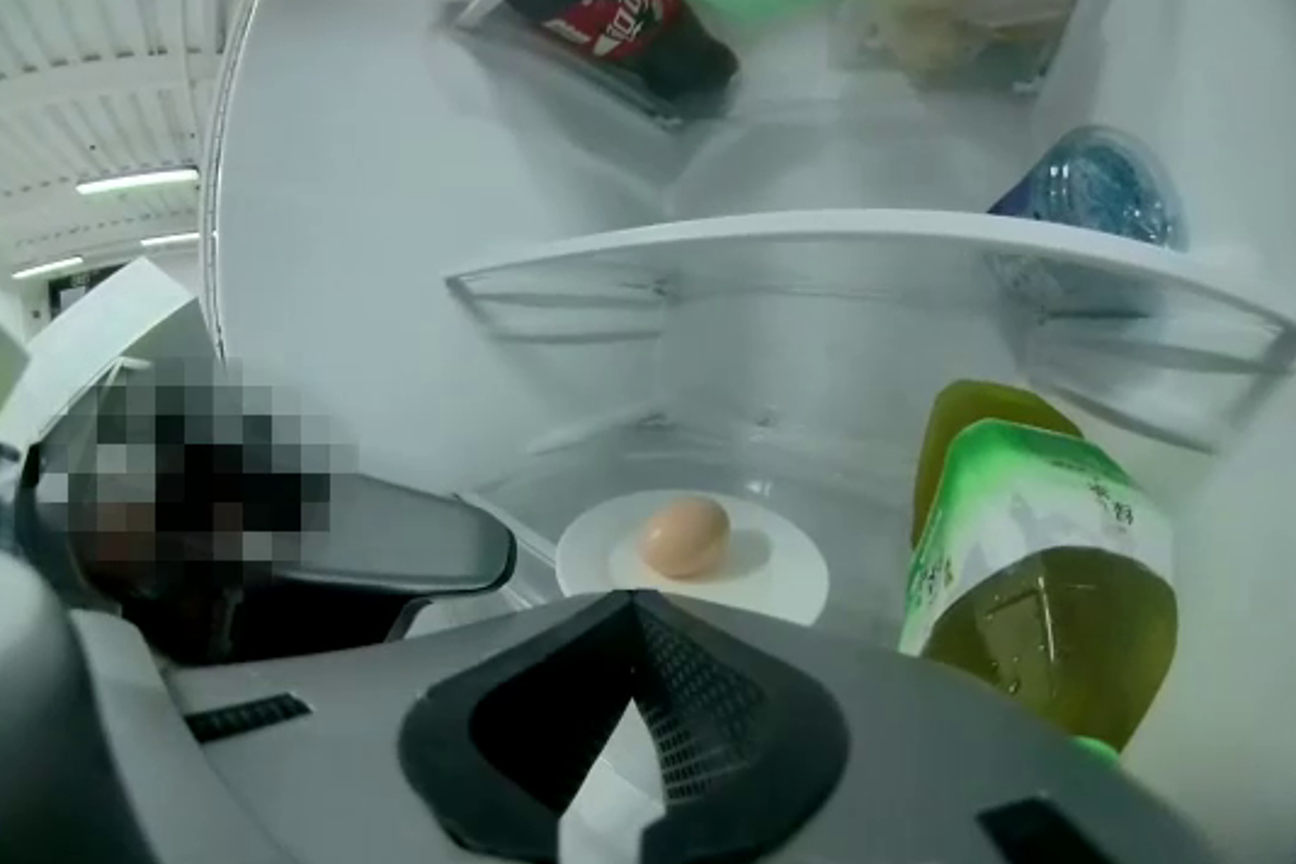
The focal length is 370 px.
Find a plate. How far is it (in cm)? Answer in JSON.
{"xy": [775, 569], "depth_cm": 19.5}
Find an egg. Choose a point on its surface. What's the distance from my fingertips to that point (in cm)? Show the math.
Where the fingertips would meet: pixel (611, 597), depth: about 10.7 cm
Egg: pixel (685, 544), depth: about 18.2 cm
Ahead = object depth - fingertip depth = 18.2 - 10.7 = 7.5 cm
Right of the fingertips: about 3.3 cm
Down from the fingertips: about 0.8 cm
Total distance = sqrt(ahead^2 + right^2 + down^2) = sqrt(7.5^2 + 3.3^2 + 0.8^2) = 8.2 cm
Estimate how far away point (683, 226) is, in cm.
11.7
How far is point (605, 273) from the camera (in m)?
0.351
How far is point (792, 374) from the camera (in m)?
0.369
